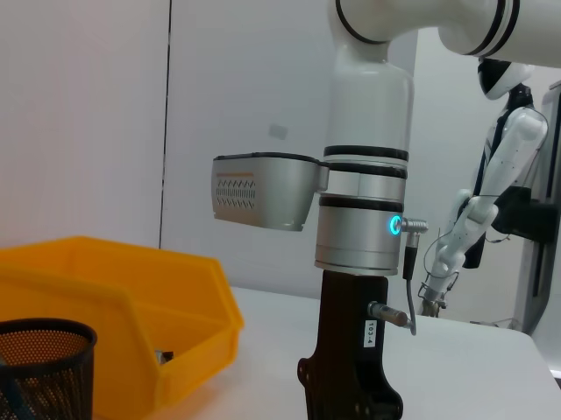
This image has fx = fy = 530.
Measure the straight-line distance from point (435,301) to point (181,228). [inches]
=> ~53.3 inches
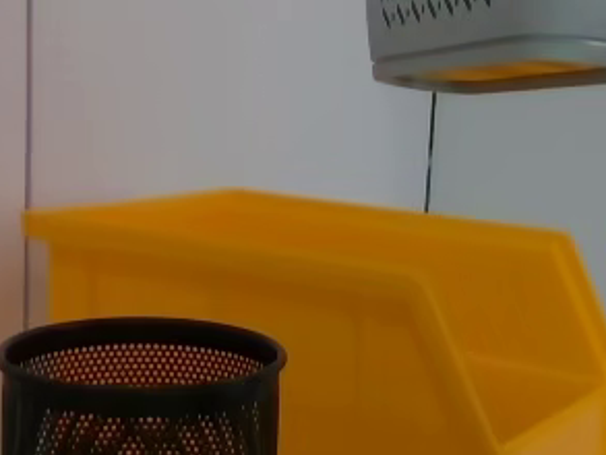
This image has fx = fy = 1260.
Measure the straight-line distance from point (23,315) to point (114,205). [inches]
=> ~3.4 inches
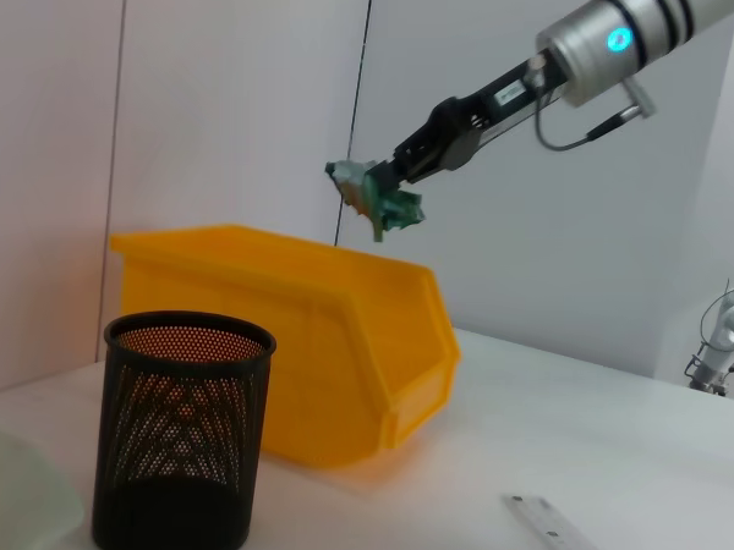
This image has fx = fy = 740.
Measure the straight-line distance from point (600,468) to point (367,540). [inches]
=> ~8.7 inches
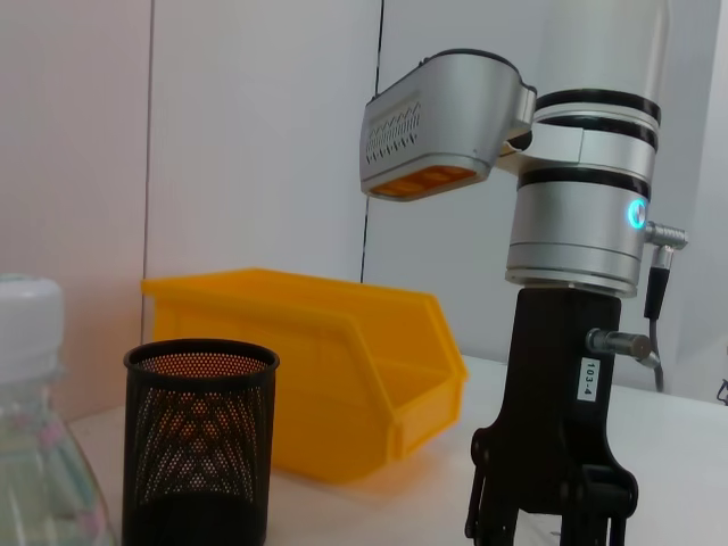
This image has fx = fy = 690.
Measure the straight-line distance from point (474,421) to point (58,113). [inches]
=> ~16.9 inches
